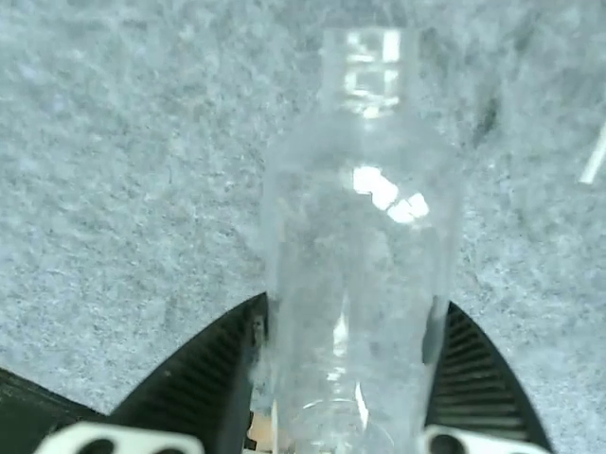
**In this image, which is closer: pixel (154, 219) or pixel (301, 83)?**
pixel (301, 83)

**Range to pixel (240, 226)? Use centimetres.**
16

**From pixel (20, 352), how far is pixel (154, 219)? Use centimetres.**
10

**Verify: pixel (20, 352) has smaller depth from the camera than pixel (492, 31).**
no

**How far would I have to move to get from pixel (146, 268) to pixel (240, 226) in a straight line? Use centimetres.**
4

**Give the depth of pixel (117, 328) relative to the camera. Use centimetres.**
19

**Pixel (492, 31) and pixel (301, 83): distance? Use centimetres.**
6

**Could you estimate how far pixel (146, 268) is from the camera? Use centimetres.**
17

